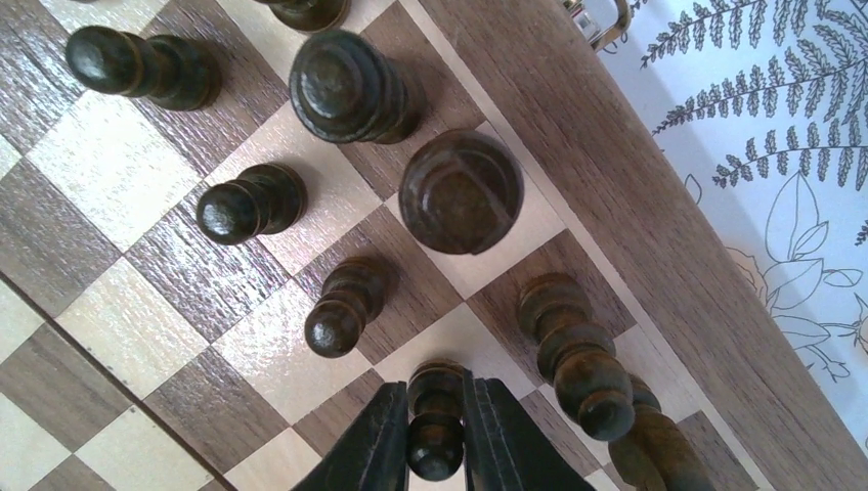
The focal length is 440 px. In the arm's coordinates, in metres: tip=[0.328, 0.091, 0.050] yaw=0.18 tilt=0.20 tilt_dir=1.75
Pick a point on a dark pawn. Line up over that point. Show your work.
Dark pawn: at (164, 69)
Where the gripper would land: (444, 405)
Offset right in the picture ≈ -0.050 m
Offset up in the picture ≈ 0.070 m
Picture right, in the arm's axes = (cos(yaw), sin(yaw)) = (cos(0.18), sin(0.18)) = (0.984, 0.179)
Picture up, in the arm's axes = (-sin(yaw), cos(yaw)) = (-0.179, 0.984)
Move = offset right × picture right + offset up × picture up = -0.050 × (0.984, 0.179) + 0.070 × (-0.179, 0.984) = (-0.062, 0.060) m
Goal = tip + move = (0.328, 0.091) + (-0.062, 0.060) = (0.266, 0.151) m
Length of the move = √((-0.062)² + 0.060²) = 0.086 m
Lined up to begin with (within 0.02 m)? 0.086 ≥ 0.02, so no
